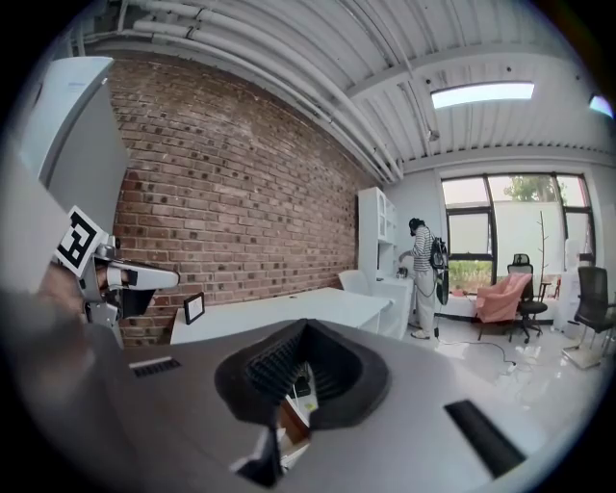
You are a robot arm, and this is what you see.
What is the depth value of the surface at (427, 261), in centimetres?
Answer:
147 cm
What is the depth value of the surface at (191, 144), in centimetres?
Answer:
60 cm
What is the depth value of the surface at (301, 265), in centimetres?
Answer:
121 cm
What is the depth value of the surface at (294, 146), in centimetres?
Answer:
113 cm
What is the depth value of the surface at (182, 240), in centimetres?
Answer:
62 cm
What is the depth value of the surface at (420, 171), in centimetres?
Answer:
221 cm
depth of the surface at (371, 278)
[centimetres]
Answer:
164 cm
